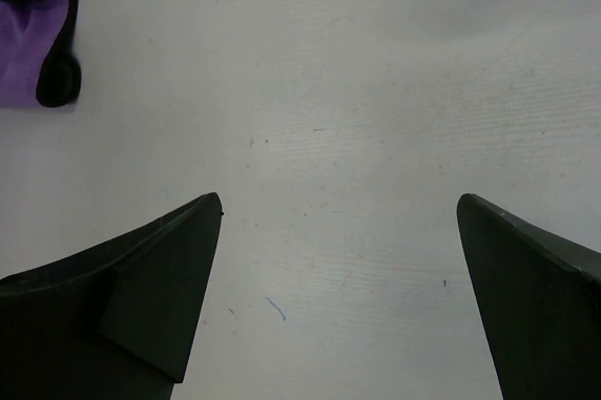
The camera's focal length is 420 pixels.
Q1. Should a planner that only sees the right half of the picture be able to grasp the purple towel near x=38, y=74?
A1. no

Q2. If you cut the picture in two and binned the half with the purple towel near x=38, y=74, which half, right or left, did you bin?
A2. left

